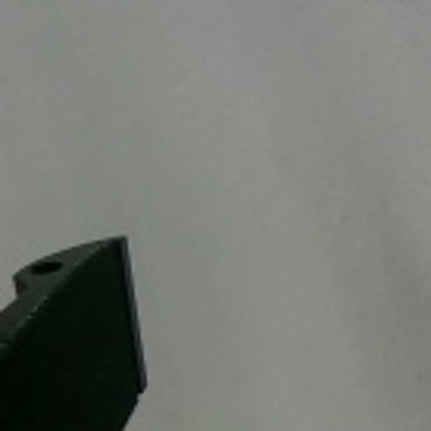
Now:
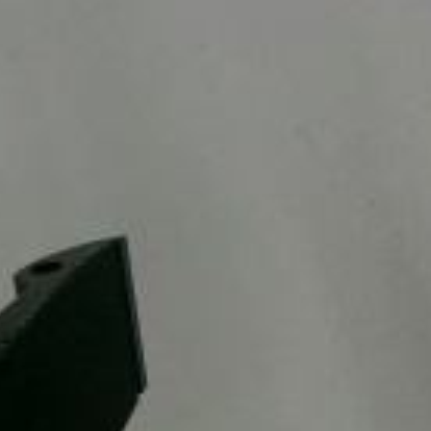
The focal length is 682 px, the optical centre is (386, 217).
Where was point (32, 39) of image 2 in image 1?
[23, 65]
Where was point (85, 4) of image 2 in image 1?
[74, 33]
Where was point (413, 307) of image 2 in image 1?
[382, 315]
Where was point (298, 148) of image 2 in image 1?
[274, 167]
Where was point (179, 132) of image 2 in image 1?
[163, 153]
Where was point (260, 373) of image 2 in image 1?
[240, 378]
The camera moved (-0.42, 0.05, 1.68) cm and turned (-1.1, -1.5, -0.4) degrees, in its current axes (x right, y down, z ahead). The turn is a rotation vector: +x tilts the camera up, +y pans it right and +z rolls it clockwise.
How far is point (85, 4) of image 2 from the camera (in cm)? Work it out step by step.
In image 1: (74, 33)
Lens distortion: small
Without the rotation = (74, 33) rotated by (1.1, 1.5, 0.4) degrees = (95, 19)
Disparity in y = 19 - 4 = 15 px
Pixels from centre = 19 - 217 = -198 px
Depth = (focal length × move down - pixels from centre × move ahead) / disparity = (682 × 0.05 - (-198) × 1.68) / 15 = (34.1 - (-332.64)) / 15 = 366.74 / 15 = 24.4 cm
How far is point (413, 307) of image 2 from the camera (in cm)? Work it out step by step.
In image 1: (382, 315)
Lens distortion: small
Without the rotation = (382, 315) rotated by (1.1, 1.5, 0.4) degrees = (399, 302)
Disparity in x = 399 - 413 = -14 px
Pixels from centre = 399 - 386 = 13 px
Depth = (focal length × move right - pixels from centre × move ahead) / disparity = (682 × (-0.42) - 13 × 1.68) / (-14) = (-286.44 - 21.84) / (-14) = -308.28 / (-14) = 22.0 cm
